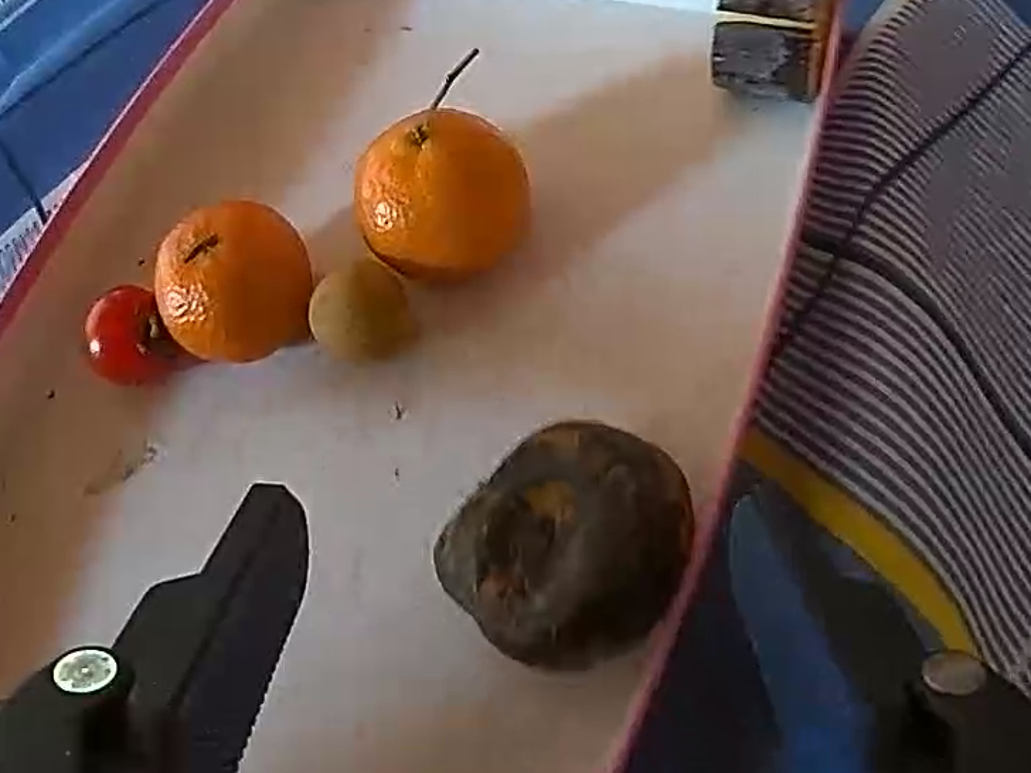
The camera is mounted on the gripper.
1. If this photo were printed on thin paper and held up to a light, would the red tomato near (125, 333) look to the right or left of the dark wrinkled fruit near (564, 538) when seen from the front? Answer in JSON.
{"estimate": "left"}
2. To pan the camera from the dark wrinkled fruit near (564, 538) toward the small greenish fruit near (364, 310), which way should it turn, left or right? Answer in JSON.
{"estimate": "left"}
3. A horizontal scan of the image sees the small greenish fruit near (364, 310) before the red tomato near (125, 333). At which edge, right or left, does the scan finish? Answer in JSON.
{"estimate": "left"}
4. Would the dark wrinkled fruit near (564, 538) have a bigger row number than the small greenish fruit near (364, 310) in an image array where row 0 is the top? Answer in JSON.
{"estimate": "yes"}
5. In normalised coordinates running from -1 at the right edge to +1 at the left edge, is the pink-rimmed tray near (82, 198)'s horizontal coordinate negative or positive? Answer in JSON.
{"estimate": "positive"}
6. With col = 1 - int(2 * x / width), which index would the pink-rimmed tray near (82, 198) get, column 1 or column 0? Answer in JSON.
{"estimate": "column 1"}
